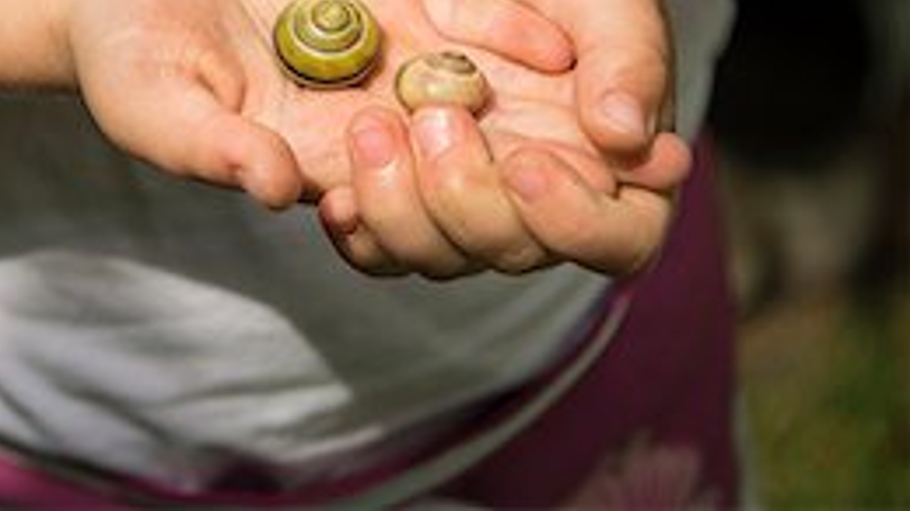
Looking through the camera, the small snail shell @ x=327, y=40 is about 736 mm away.
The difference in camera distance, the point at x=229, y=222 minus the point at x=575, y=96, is 110 mm.
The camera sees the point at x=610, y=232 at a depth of 690 mm.
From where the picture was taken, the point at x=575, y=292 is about 863 mm away.
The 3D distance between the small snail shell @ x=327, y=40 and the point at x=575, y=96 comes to 56 mm.
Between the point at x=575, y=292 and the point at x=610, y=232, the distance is 176 mm.
